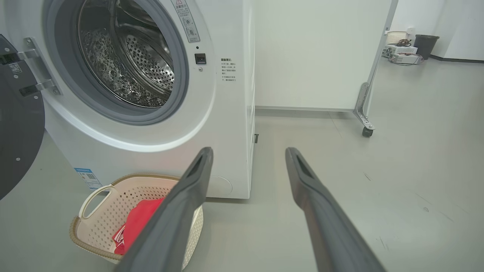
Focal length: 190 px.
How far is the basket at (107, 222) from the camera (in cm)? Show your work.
Real size ≈ 21.6 cm
Edges: (87, 250), (143, 174)
Size in the image = √((143 - 87)² + (250 - 174)²) = 94 px
Distance from the camera = focal length × real size / size in the image = 190 × 21.6 / 94 = 43.7 cm
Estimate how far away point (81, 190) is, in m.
0.669
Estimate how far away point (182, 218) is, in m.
0.061
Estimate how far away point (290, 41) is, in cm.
84.3
